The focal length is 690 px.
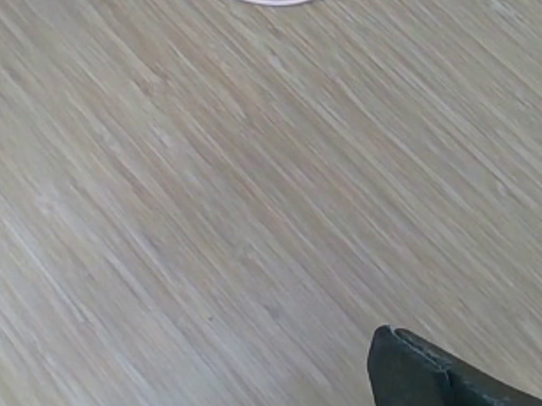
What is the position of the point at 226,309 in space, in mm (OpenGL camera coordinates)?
(-23, -54, -348)

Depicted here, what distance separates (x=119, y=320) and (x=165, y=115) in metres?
0.11

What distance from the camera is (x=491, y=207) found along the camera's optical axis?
0.35 m

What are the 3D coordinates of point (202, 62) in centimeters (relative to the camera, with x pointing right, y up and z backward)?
(-3.9, 7.7, -38.7)

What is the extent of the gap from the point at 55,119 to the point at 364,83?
0.557 feet

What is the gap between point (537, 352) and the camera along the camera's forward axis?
334 mm

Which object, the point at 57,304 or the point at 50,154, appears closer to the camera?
the point at 57,304

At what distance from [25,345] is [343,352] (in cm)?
16.5

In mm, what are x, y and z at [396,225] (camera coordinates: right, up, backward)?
(61, -12, -355)

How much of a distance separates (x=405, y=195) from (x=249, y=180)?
79 millimetres

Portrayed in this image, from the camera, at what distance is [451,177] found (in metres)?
0.36

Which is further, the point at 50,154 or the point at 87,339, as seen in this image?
the point at 50,154

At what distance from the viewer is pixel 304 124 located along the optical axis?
1.223 ft

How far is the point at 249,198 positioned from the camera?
1.193 feet

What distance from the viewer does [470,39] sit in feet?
1.24

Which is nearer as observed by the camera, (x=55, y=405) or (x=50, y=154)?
(x=55, y=405)

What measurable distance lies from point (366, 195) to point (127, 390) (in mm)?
157

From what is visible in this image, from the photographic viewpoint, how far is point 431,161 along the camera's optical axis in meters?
0.36

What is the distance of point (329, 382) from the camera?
336 mm

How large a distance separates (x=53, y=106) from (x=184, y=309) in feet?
0.46

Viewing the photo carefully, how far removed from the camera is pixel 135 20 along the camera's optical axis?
15.63 inches
